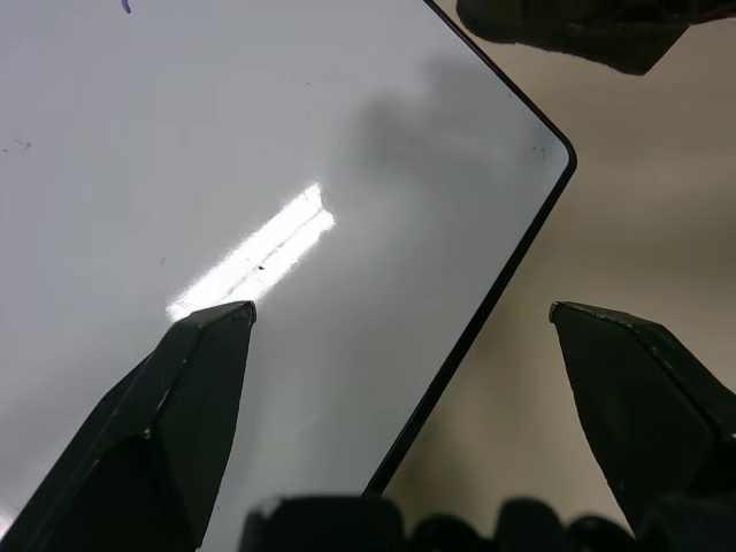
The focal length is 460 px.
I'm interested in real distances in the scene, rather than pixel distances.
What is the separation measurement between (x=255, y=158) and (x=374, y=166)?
1.57 inches

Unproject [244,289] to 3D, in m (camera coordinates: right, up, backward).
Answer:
(-0.035, -0.003, -0.129)

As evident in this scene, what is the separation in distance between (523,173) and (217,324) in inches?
5.22

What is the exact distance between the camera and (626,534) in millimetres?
64

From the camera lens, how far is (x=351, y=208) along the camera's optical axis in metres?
0.149

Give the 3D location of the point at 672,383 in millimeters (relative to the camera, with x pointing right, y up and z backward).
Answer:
(45, -16, -66)

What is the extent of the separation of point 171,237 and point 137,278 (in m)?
0.015

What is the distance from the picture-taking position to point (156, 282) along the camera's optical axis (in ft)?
0.403

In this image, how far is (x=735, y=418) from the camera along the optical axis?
0.197ft

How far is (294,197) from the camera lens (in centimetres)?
14.4

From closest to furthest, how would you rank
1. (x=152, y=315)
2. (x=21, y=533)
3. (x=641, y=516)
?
(x=21, y=533) → (x=641, y=516) → (x=152, y=315)

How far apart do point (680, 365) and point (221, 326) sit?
76 millimetres

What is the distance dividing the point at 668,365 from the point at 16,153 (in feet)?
0.512

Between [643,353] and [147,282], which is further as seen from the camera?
[147,282]

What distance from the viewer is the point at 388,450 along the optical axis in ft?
0.398

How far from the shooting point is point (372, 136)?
15.9 centimetres

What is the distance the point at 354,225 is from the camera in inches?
5.81

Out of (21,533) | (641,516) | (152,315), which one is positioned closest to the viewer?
(21,533)

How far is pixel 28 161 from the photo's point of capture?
4.72 inches

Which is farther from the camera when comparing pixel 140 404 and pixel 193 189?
pixel 193 189

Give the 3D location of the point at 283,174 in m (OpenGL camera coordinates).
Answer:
(-0.027, 0.033, -0.145)

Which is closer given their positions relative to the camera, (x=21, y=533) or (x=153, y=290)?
(x=21, y=533)
